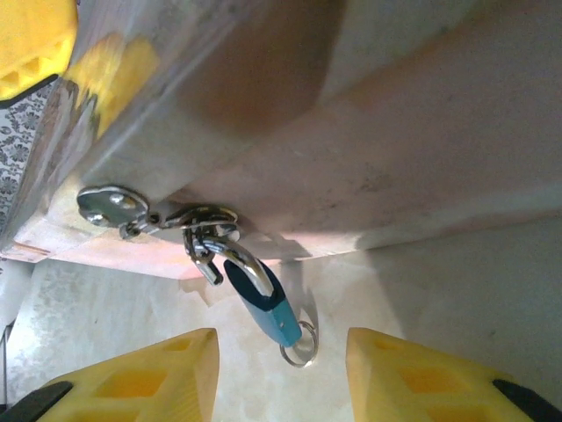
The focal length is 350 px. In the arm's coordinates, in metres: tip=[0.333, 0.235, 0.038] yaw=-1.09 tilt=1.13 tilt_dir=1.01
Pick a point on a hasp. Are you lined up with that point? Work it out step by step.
Hasp: at (179, 221)
Going straight down, the gripper lands at: (343, 350)
Error right in the image ≈ 0.002 m
Error up in the image ≈ 0.025 m
Image right, in the arm's axes = (cos(yaw), sin(yaw)) = (cos(-1.09), sin(-1.09)) = (0.462, -0.887)
Image up, in the arm's axes = (-sin(yaw), cos(yaw)) = (0.887, 0.462)
Move = error right * image right + error up * image up = 0.002 * (0.462, -0.887) + 0.025 * (0.887, 0.462) = (0.023, 0.010) m
Goal = tip + move = (0.333, 0.235) + (0.023, 0.010) = (0.356, 0.245) m
Length of the move = sqrt(0.023^2 + 0.010^2) = 0.025 m
Lined up (within 0.02 m)? 0.025 >= 0.02, so no
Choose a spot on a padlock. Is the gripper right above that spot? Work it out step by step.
Padlock: at (263, 299)
Going straight down, the gripper lands at: (343, 350)
Error right in the image ≈ -0.003 m
Error up in the image ≈ 0.012 m
Image right, in the arm's axes = (cos(yaw), sin(yaw)) = (cos(-1.09), sin(-1.09)) = (0.462, -0.887)
Image up, in the arm's axes = (-sin(yaw), cos(yaw)) = (0.887, 0.462)
Move = error right * image right + error up * image up = -0.003 * (0.462, -0.887) + 0.012 * (0.887, 0.462) = (0.009, 0.008) m
Goal = tip + move = (0.333, 0.235) + (0.009, 0.008) = (0.342, 0.243) m
Length of the move = sqrt(0.009^2 + 0.008^2) = 0.012 m
Lined up (within 0.02 m)? 0.012 < 0.02, so yes
